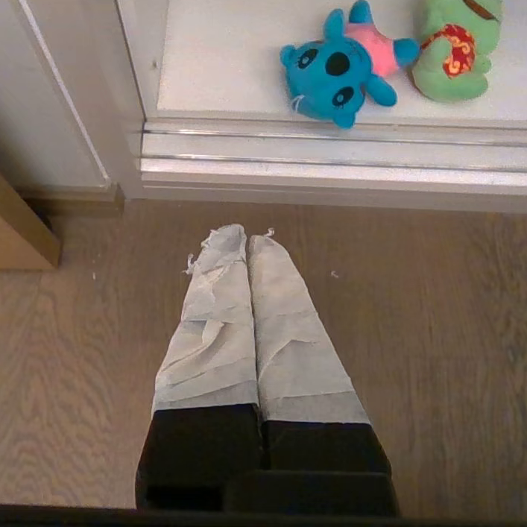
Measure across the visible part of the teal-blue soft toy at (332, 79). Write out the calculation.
Real size ≈ 16.8 cm
Edge pixels: (294, 108), (389, 38)
Apparent size = √((389 - 294)² + (108 - 38)²) = 118 px
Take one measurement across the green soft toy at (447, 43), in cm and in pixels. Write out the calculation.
Real size ≈ 10.9 cm
Edge pixels: (420, 38), (491, 51)
Apparent size = √((491 - 420)² + (51 - 38)²) = 72 px
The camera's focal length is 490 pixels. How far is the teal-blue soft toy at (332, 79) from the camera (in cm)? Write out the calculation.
Depth = focal length × real size / apparent size = 490 × 16.8 / 118 = 69.8 cm
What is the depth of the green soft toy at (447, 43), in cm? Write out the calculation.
Depth = focal length × real size / apparent size = 490 × 10.9 / 72 = 74.2 cm
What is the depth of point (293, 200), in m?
0.768
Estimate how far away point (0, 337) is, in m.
0.723
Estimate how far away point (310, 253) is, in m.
0.747
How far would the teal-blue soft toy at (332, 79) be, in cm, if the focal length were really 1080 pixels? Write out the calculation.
Depth = focal length × real size / apparent size = 1080 × 16.8 / 118 = 153.8 cm
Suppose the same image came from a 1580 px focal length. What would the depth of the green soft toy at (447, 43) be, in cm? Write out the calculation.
Depth = focal length × real size / apparent size = 1580 × 10.9 / 72 = 239.2 cm
